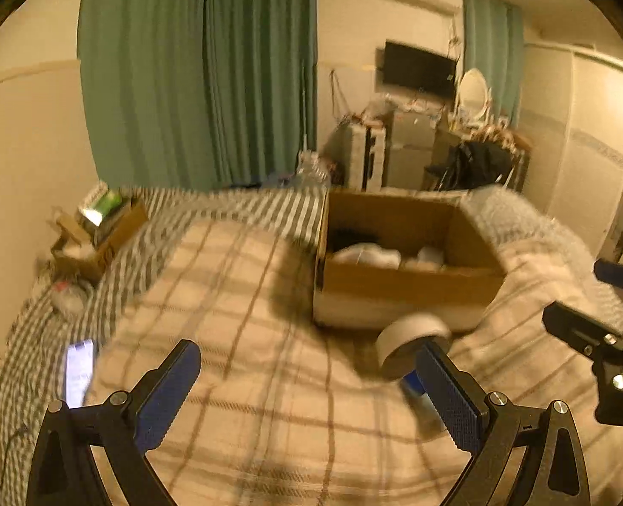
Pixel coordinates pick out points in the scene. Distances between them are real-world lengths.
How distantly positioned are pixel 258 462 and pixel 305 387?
8.0 cm

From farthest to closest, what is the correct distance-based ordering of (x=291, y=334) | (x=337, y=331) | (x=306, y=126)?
1. (x=306, y=126)
2. (x=337, y=331)
3. (x=291, y=334)

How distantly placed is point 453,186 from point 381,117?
947 mm

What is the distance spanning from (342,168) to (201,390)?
83.00 inches

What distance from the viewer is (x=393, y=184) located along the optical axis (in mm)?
2025

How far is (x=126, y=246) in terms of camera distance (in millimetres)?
374

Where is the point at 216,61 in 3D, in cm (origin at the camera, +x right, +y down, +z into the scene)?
(-78.0, -162.2, 166.0)

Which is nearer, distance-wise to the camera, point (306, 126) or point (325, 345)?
point (325, 345)

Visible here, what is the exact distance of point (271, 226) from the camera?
1.335 feet

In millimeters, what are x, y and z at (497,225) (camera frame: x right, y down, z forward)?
(354, -58, 406)

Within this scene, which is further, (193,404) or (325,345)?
(325,345)

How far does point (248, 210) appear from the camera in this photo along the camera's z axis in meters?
0.434

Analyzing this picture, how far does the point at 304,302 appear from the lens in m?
0.315

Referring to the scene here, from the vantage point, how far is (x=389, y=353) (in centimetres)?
24.1

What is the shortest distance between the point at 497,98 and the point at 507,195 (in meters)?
2.486

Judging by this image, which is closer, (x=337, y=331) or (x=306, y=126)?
(x=337, y=331)

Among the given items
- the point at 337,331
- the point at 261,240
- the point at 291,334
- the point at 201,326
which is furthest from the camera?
the point at 261,240

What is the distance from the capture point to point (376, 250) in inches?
13.11

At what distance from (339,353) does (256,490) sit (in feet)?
0.600

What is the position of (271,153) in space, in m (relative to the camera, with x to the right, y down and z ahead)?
(-0.360, -0.898, 2.226)

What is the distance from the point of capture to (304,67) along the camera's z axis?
6.042ft

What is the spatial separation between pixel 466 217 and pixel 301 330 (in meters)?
0.290

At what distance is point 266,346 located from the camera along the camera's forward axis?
0.229m
